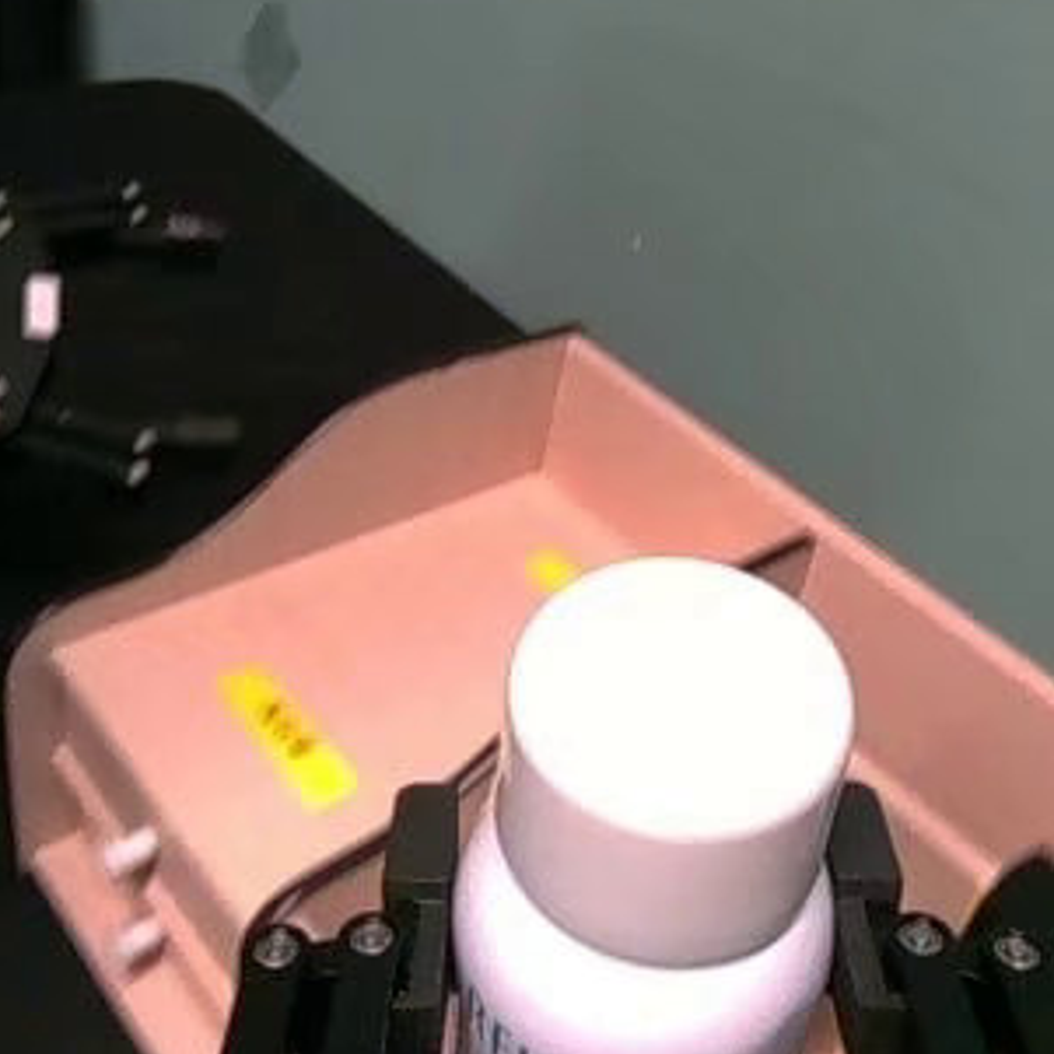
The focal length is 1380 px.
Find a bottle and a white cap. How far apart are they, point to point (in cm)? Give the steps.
Bottle: at (639, 877), depth ≈ 12.5 cm
White cap: at (677, 709), depth ≈ 13.2 cm
Offset across the image ≈ 1.4 cm
Depth offset = 13.2 - 12.5 = 0.7 cm
Distance = sqrt(offset across the image^2 + depth offset^2) = sqrt(1.4^2 + 0.7^2) = 1.6 cm
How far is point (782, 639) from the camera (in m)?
0.140
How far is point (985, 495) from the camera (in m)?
0.535
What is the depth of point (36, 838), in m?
0.395
